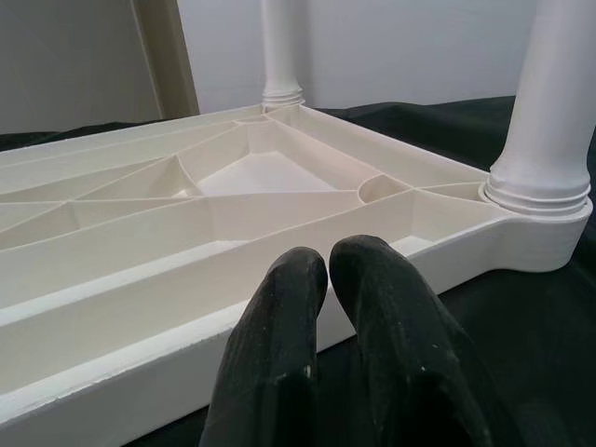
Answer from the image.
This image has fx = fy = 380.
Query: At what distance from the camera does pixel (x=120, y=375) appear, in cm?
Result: 11.2cm.
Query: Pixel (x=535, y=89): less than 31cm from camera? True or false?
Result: True.
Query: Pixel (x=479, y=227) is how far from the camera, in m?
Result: 0.179m.
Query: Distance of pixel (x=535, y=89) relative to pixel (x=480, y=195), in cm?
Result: 5.5cm.
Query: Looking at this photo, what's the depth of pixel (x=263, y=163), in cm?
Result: 34.7cm.
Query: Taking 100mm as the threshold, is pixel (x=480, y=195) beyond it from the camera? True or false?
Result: True.
